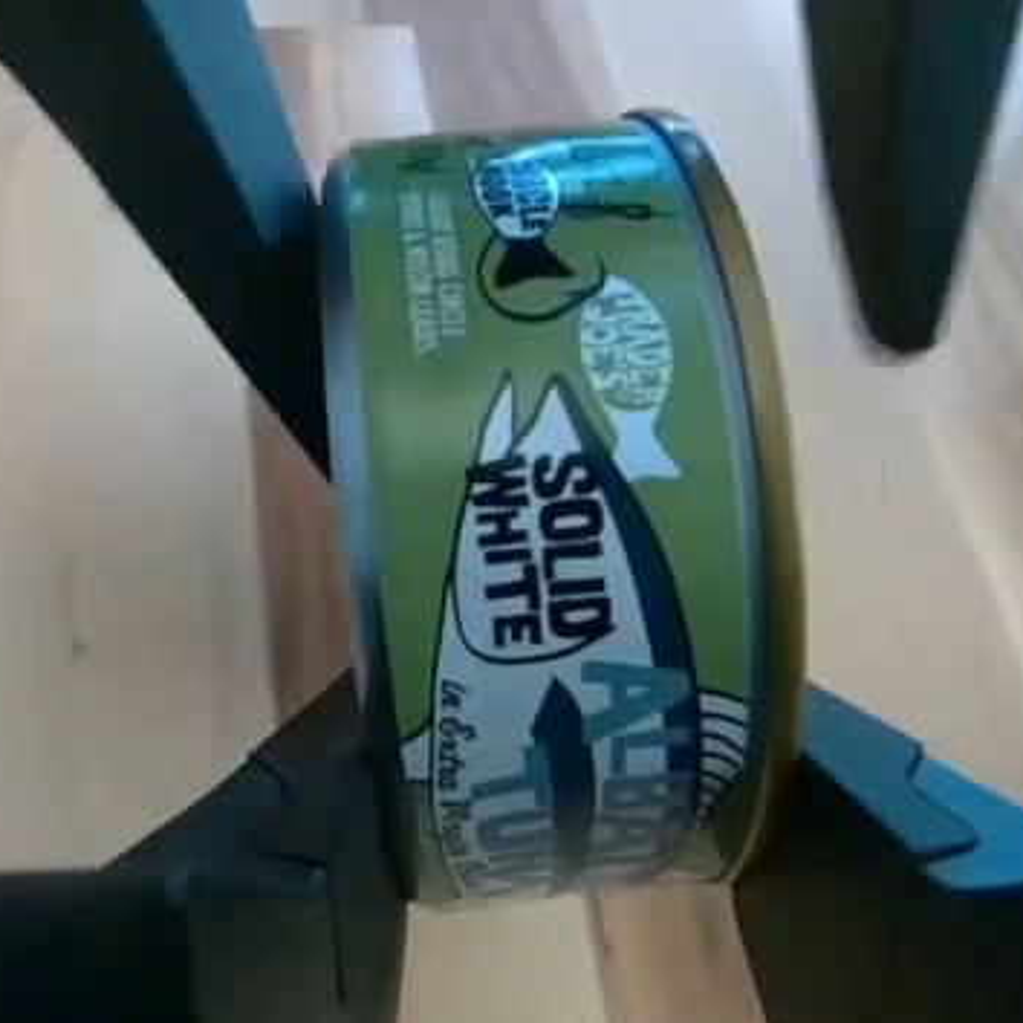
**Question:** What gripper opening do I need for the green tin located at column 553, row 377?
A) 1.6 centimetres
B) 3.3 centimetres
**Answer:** B

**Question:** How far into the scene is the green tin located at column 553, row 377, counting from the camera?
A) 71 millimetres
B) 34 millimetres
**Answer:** A

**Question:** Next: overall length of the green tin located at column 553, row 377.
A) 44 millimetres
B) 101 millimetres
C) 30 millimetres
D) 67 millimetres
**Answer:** D

